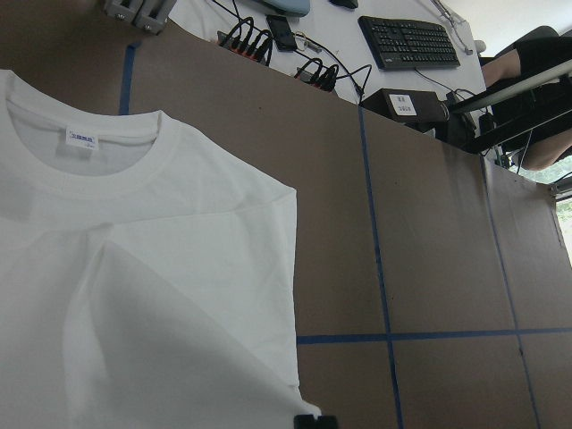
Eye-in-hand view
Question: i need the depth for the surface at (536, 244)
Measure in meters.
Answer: About 1.036 m

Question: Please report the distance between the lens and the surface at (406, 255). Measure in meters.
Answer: About 0.697 m

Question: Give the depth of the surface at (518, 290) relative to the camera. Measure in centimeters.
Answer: About 90.3 cm

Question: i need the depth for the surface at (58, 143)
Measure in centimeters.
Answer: About 40.8 cm

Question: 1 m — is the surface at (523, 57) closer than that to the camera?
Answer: No

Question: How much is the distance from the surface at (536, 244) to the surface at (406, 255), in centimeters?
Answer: About 54.3 cm

